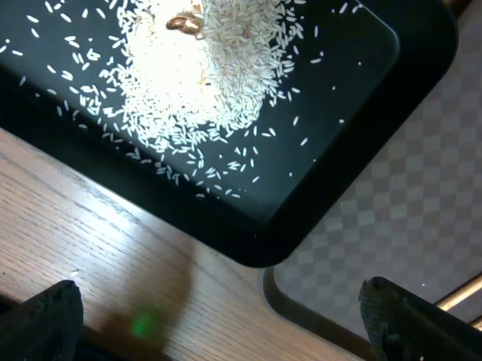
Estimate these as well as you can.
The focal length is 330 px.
The gripper is lined up with the black tray at (396, 36) once it moves 112 mm right and 64 mm up.
